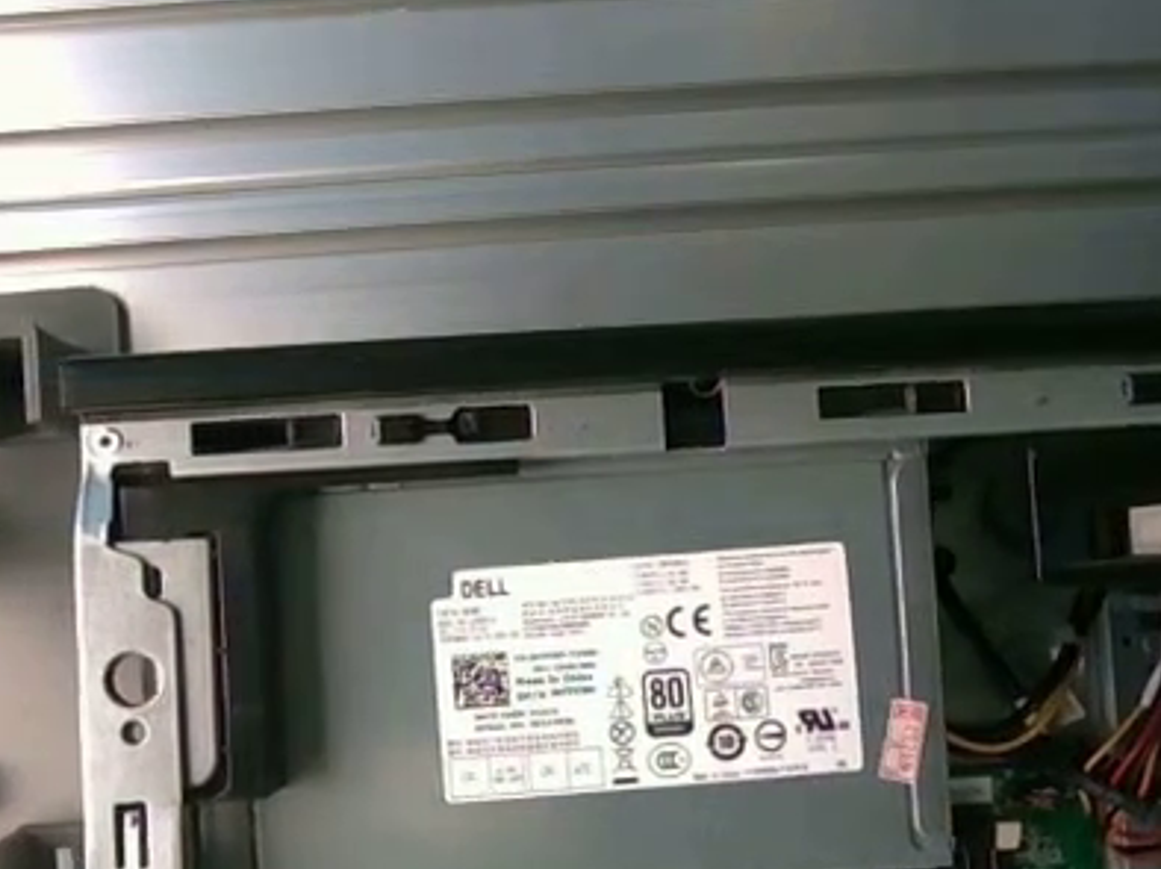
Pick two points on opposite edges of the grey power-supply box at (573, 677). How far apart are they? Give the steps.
Actual size ~ 12.0 cm
Edge pixels: (286, 697), (936, 654)
Size in the image = sqrt((936 - 286)**2 + (697 - 654)**2) = 651 px
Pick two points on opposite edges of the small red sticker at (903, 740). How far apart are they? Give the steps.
Actual size ~ 1.6 cm
Edge pixels: (896, 782), (912, 698)
Size in the image = sqrt((912 - 896)**2 + (782 - 698)**2) = 86 px
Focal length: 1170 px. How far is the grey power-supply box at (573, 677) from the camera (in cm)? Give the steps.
Depth = focal length * actual size / size in the image = 1170 * 12.0 / 651 = 21.6 cm
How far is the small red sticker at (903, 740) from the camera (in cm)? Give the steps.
Depth = focal length * actual size / size in the image = 1170 * 1.6 / 86 = 21.8 cm
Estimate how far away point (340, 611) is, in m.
0.214
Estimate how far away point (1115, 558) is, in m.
0.222
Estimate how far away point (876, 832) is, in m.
0.214
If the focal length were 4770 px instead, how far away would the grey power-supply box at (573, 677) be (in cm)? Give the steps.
Depth = focal length * actual size / size in the image = 4770 * 12.0 / 651 = 87.9 cm
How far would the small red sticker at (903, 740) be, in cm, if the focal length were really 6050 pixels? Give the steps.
Depth = focal length * actual size / size in the image = 6050 * 1.6 / 86 = 112.6 cm
